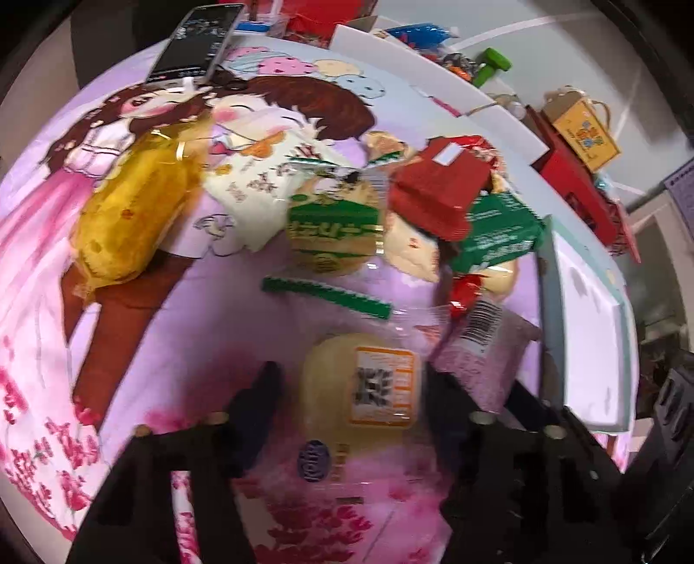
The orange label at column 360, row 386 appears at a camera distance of 9.2 cm.
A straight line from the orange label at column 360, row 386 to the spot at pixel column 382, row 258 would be 8.9 cm long.
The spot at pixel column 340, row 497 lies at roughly 8.7 cm from the camera.
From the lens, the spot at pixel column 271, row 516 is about 9.7 cm away.
